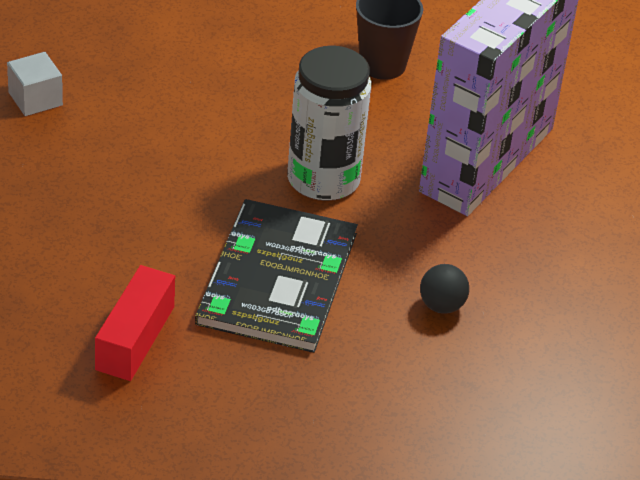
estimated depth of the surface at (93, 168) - 2.1 m
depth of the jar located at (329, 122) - 2.0 m
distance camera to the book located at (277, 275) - 1.9 m
